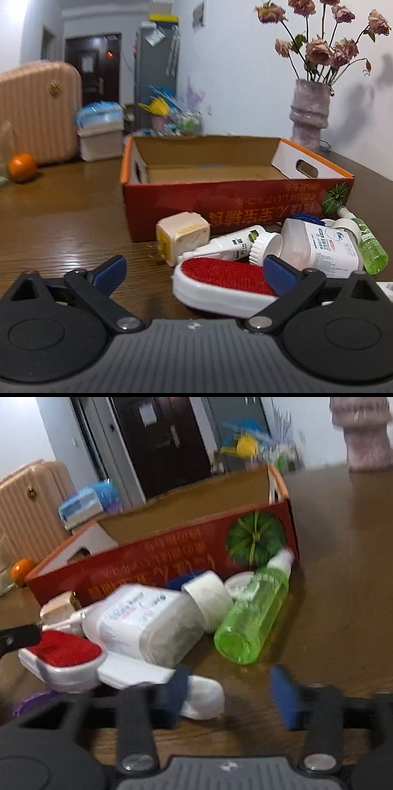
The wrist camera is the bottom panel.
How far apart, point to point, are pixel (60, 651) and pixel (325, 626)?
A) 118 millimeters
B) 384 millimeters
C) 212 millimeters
C) 212 millimeters

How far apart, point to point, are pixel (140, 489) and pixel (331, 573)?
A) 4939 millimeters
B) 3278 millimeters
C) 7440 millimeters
A) 4939 millimeters

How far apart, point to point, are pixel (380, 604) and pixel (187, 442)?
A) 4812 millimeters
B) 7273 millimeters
A) 4812 millimeters

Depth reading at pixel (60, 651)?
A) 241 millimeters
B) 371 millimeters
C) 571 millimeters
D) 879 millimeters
A) 241 millimeters

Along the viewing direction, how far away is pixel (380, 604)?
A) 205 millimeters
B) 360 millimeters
A) 205 millimeters

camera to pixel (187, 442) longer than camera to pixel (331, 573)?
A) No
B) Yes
B) Yes

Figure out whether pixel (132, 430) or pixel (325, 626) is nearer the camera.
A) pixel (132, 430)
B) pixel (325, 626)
B) pixel (325, 626)

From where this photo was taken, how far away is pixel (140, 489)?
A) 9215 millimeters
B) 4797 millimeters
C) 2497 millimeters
B) 4797 millimeters

